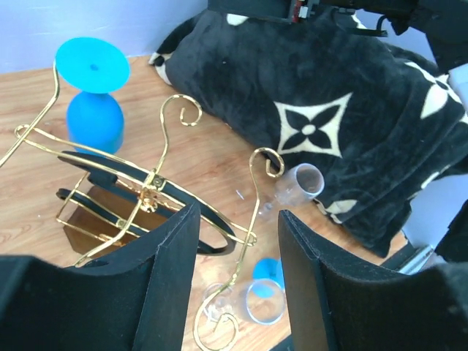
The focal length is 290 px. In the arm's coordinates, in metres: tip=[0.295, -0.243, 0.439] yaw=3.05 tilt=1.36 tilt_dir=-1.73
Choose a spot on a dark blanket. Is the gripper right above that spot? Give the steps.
Dark blanket: pixel (355, 106)
Going straight down, the gripper lands at: (159, 290)
Offset right in the image ≈ 0.260 m
Offset up in the image ≈ 0.288 m
Image right, in the arm's axes = (cos(yaw), sin(yaw)) = (cos(3.05), sin(3.05)) = (-0.996, 0.091)
Image up, in the arm's axes = (-sin(yaw), cos(yaw)) = (-0.091, -0.996)
Move = offset right * image right + offset up * image up = 0.260 * (-0.996, 0.091) + 0.288 * (-0.091, -0.996) = (-0.285, -0.263) m
Target = tip + move = (0.295, -0.243) + (-0.285, -0.263) = (0.010, -0.506) m
Length of the move = sqrt((-0.285)^2 + (-0.263)^2) = 0.388 m
Lined up (within 0.02 m)? 0.388 >= 0.02, so no
